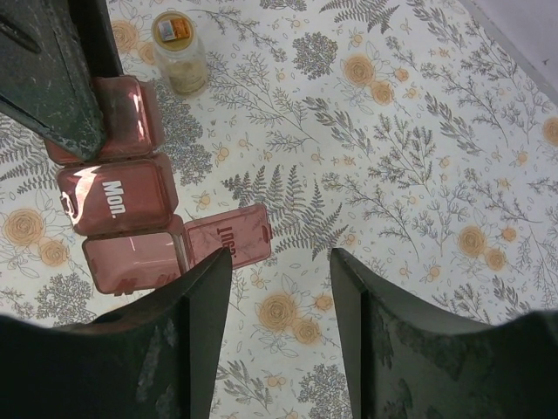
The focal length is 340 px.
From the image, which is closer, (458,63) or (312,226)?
(312,226)

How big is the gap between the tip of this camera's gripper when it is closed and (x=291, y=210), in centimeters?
25.8

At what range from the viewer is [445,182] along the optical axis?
439 mm

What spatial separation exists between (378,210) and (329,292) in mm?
118

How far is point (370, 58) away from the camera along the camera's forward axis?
436 mm

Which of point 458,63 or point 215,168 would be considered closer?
point 215,168

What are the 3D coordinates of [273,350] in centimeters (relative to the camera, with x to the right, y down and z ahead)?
(-1.0, 15.8, 39.2)

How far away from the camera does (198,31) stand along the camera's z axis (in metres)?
0.41

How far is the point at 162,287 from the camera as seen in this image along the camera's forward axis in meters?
0.10

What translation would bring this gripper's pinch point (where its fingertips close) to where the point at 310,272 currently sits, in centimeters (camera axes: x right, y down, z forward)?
(3.5, 5.1, 25.5)

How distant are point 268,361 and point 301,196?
19.4 cm

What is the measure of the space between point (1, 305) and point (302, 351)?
32.6 cm

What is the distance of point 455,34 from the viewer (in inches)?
18.00

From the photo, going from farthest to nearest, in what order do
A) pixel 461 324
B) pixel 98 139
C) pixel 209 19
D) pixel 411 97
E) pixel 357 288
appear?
1. pixel 411 97
2. pixel 209 19
3. pixel 98 139
4. pixel 357 288
5. pixel 461 324

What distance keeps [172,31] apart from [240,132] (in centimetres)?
13.0

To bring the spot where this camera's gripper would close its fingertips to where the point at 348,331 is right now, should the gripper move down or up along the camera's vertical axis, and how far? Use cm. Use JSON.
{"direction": "down", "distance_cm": 1.9}

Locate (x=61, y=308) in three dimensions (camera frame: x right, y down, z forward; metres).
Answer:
(-0.237, 0.102, 0.362)

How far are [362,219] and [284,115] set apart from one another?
0.16 metres

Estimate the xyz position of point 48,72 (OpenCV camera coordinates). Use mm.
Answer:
(-75, -45, 108)

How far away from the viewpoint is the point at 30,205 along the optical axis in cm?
36.4

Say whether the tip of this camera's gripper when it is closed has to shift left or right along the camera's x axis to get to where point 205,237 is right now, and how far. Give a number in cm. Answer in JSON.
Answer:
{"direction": "left", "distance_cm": 3.2}

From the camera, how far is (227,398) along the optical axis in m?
0.38

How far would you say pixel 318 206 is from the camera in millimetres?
412

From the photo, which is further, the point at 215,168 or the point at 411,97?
the point at 411,97

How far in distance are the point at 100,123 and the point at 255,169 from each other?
0.29 m

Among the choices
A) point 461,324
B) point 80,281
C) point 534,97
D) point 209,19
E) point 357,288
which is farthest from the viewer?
point 534,97

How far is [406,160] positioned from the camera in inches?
17.05
